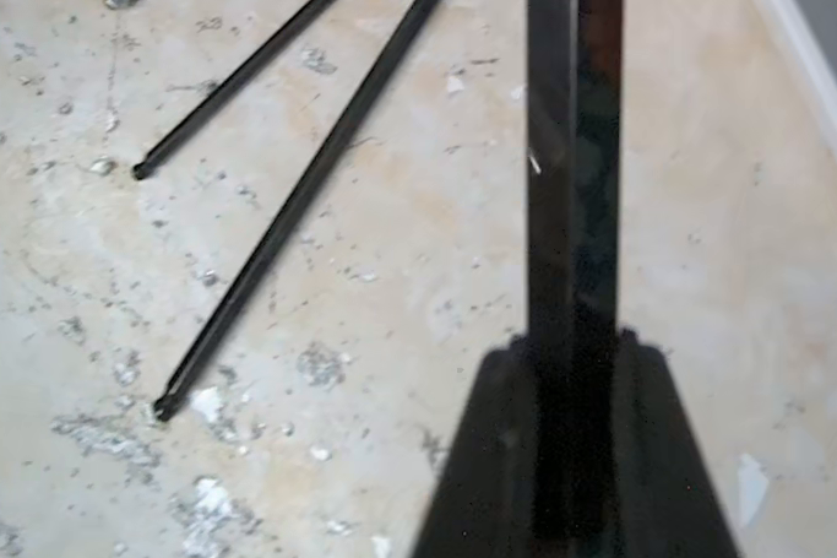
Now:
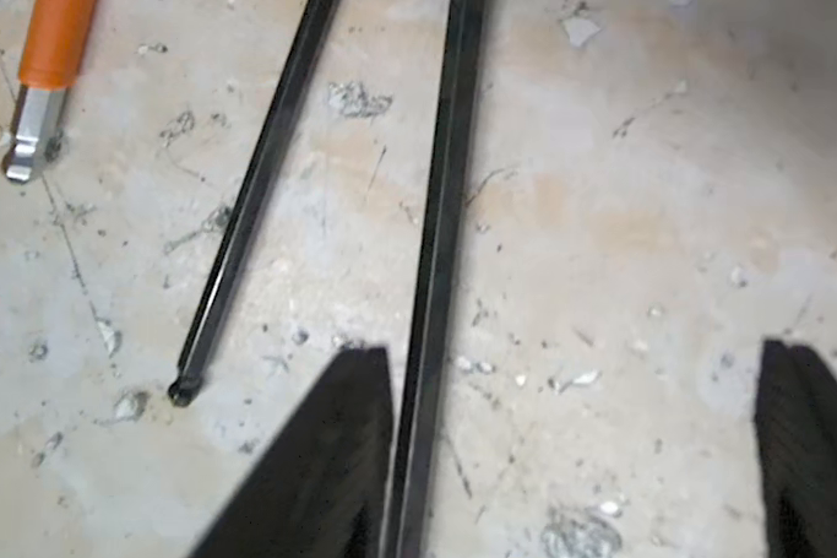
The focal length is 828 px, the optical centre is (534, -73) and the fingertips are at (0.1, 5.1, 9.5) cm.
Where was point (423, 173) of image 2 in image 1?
[333, 118]
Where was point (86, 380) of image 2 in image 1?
[84, 139]
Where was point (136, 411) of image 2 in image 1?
[105, 171]
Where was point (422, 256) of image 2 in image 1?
[310, 164]
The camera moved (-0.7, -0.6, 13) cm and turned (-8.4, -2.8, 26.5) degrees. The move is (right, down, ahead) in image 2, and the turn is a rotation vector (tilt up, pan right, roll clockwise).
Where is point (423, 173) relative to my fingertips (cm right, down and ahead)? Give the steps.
Same point in image 1: (333, 118)
Lens distortion: small
With the camera's turn undone = (333, 118) rotated by (8.4, 2.8, -26.5) degrees = (454, 54)
Parallax in y = 54 - 173 = -119 px
Pixels from centre = 54 - (-73) = 127 px
Depth = (focal length × move down - pixels from centre × move ahead) / parallax = (828 × (-0.6) - 127 × 13) / (-119) = (-496.8 - 1651) / (-119) = -2147.8 / (-119) = 18.0 cm
Right of the camera ≈ -2.4 cm
Down from the camera ≈ 5.0 cm
From the fingertips = (right, down, depth) - fingertips = (-2.4, 5.0, 18.0) - (0.1, 5.1, 9.5) = (-2.5, -0.1, 8.5) cm
Between the fingers? no
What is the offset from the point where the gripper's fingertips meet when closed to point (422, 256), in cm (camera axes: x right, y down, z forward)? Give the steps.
Same point in image 1: (310, 164)
Lens distortion: small
With the camera's turn undone = (310, 164) rotated by (8.4, 2.8, -26.5) degrees = (455, 101)
Parallax in y = 101 - 256 = -155 px
Pixels from centre = 101 - (-73) = 174 px
Depth = (focal length × move down - pixels from centre × move ahead) / parallax = (828 × (-0.6) - 174 × 13) / (-155) = (-496.8 - 2262) / (-155) = -2758.8 / (-155) = 17.8 cm
Right of the camera ≈ -2.4 cm
Down from the camera ≈ 6.6 cm
From the fingertips = (right, down, depth) - fingertips = (-2.4, 6.6, 17.8) - (0.1, 5.1, 9.5) = (-2.5, 1.5, 8.3) cm
Between the fingers? no
